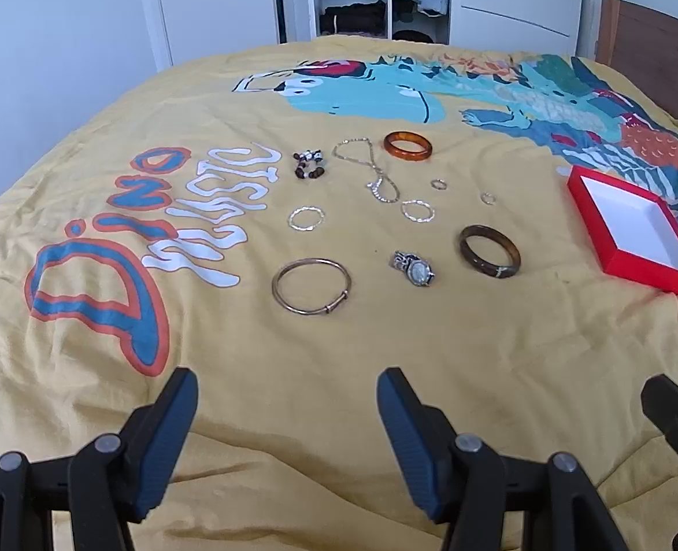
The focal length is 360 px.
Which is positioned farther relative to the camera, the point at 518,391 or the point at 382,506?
the point at 518,391

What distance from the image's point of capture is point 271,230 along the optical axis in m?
0.37

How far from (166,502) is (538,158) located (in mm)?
656

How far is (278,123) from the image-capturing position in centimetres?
56.7

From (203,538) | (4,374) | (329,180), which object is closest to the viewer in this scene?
(203,538)

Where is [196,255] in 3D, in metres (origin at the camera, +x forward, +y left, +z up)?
(0.327, 0.139, 0.020)

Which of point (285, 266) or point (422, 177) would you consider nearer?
point (285, 266)

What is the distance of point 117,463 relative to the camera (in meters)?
0.06

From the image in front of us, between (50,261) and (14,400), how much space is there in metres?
0.19

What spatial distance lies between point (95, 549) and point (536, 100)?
104.3 cm

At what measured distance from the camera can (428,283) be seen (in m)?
0.33

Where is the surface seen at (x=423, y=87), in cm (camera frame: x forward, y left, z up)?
(73.6, -21.1, 43.6)

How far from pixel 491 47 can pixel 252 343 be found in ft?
5.95

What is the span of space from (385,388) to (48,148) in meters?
1.82

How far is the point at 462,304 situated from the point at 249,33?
216.2cm

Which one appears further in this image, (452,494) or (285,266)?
(285,266)

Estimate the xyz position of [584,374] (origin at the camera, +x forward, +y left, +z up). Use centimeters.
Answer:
(25.4, -22.4, -8.5)

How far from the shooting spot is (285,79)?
77.7 cm

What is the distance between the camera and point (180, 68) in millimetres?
1012

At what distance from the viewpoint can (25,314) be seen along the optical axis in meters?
0.27

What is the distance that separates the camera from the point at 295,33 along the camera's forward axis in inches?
70.38

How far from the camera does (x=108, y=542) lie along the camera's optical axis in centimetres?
3.9

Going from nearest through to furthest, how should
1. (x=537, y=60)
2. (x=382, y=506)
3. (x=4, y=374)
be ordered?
(x=382, y=506) < (x=4, y=374) < (x=537, y=60)
